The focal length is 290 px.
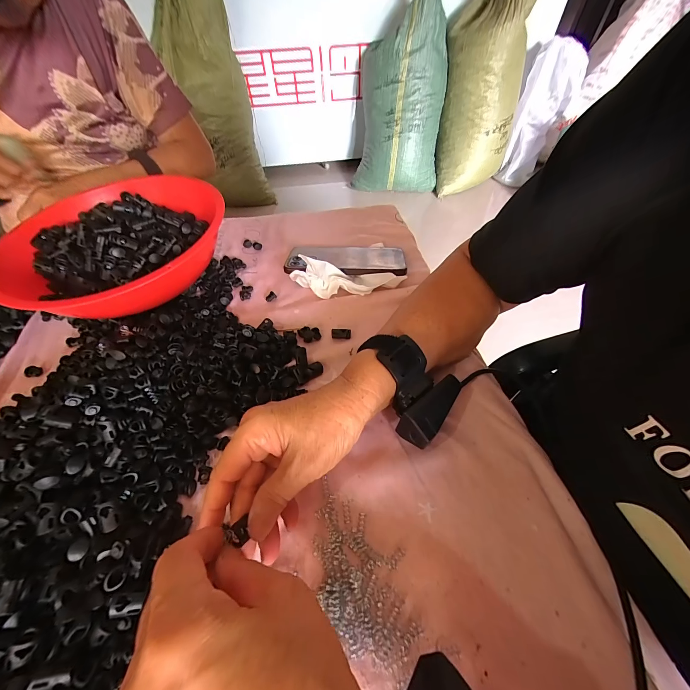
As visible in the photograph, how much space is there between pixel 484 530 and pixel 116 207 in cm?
49.0

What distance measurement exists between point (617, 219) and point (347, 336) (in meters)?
0.256

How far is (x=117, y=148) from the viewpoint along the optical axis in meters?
0.530

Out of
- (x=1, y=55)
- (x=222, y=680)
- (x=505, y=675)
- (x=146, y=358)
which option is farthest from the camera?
(x=1, y=55)

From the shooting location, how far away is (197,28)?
3.495 ft

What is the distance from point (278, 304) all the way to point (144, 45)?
531 mm

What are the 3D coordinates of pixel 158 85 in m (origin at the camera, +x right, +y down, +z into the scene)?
(-0.328, -0.457, 0.515)

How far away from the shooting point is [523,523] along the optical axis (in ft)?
0.751

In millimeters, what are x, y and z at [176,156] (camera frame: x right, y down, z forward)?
(-348, -391, 606)

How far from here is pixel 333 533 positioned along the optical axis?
224mm

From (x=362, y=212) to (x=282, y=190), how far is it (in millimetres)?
1471

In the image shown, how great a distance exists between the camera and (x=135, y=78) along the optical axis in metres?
0.500

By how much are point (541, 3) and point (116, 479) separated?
6.452 feet

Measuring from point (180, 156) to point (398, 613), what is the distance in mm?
801

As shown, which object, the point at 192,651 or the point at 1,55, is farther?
the point at 1,55

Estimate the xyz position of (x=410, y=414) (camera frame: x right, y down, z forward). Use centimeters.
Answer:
(5.4, 5.7, 24.0)

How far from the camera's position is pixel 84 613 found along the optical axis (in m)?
0.178

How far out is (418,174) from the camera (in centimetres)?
145.7

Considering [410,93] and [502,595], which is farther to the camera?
[410,93]

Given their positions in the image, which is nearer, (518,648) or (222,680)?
(222,680)

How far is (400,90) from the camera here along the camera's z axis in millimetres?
1285

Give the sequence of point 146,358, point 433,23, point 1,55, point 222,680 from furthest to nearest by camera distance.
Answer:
point 433,23 > point 1,55 > point 146,358 > point 222,680

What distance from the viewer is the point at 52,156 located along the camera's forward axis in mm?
492
